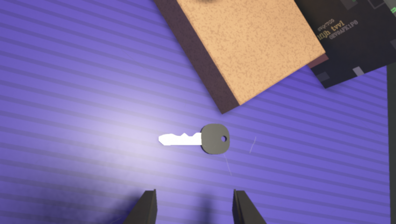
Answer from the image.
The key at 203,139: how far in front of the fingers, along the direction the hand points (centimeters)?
About 4.7 centimeters.

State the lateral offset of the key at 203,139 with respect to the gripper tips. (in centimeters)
Maybe 0.5 centimeters right.

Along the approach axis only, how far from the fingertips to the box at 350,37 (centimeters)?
Roughly 7.7 centimeters ahead of the tips.

